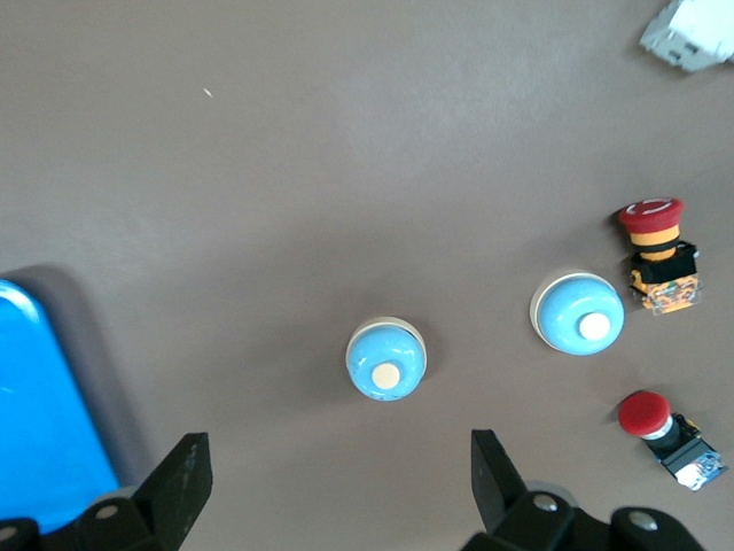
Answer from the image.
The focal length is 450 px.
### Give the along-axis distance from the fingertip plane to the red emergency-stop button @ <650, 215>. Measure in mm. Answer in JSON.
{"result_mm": 142}

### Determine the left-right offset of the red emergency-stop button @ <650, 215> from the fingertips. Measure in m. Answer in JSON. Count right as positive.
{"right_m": 0.202}

